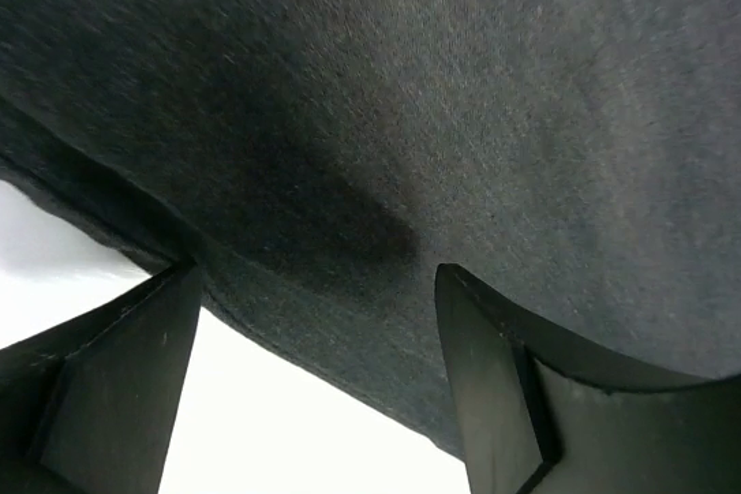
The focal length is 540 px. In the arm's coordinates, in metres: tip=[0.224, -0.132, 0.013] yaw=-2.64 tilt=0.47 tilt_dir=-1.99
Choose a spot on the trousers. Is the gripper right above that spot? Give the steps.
Trousers: at (442, 85)
Going straight down, the gripper lands at: (304, 252)
Error right in the image ≈ 0.042 m
Error up in the image ≈ 0.045 m
Image right, in the arm's axes = (cos(yaw), sin(yaw)) = (cos(-2.64), sin(-2.64)) = (-0.877, -0.481)
Image up, in the arm's axes = (-sin(yaw), cos(yaw)) = (0.481, -0.877)
Move = error right × image right + error up × image up = 0.042 × (-0.877, -0.481) + 0.045 × (0.481, -0.877) = (-0.015, -0.060) m
Target = tip + move = (0.224, -0.132) + (-0.015, -0.060) = (0.209, -0.192) m
Length of the move = √((-0.015)² + (-0.060)²) = 0.062 m
Lined up (within 0.02 m)? 0.062 ≥ 0.02, so no
